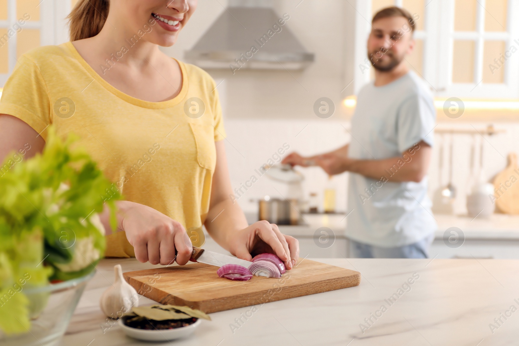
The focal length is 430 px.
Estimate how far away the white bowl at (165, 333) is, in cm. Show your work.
Opposite edges: (118, 323), (198, 326)
Real size ≈ 9.0 cm
Size in pixels = √((198 - 118)² + (326 - 323)²) = 80 px
Depth = focal length × real size / size in pixels = 430 × 9.0 / 80 = 48.4 cm
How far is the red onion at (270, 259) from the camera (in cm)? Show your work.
Opposite edges: (253, 257), (285, 271)
Real size ≈ 6.3 cm
Size in pixels = √((285 - 253)² + (271 - 257)²) = 35 px
Depth = focal length × real size / size in pixels = 430 × 6.3 / 35 = 77.4 cm
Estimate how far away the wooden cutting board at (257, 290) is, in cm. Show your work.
Opposite edges: (135, 288), (361, 279)
Real size ≈ 36.3 cm
Size in pixels = √((361 - 135)² + (288 - 279)²) = 226 px
Depth = focal length × real size / size in pixels = 430 × 36.3 / 226 = 69.1 cm
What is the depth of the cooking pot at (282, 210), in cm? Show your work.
Opposite edges: (258, 211), (299, 212)
Real size ≈ 21.0 cm
Size in pixels = √((299 - 258)² + (212 - 211)²) = 41 px
Depth = focal length × real size / size in pixels = 430 × 21.0 / 41 = 220.2 cm
